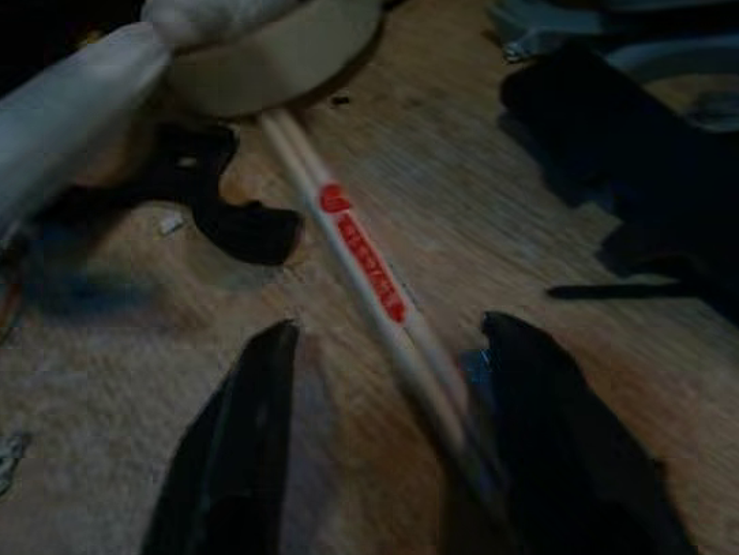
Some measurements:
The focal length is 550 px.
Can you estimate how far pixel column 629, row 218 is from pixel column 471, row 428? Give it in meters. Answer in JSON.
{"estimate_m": 0.054}
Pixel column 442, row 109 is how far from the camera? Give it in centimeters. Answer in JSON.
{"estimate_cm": 15.0}
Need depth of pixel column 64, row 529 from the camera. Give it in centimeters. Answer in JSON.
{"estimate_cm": 10.9}
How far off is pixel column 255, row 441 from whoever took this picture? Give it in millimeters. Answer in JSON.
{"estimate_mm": 76}
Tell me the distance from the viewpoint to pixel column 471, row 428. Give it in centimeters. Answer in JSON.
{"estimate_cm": 10.2}
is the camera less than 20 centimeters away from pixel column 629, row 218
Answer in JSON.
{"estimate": true}
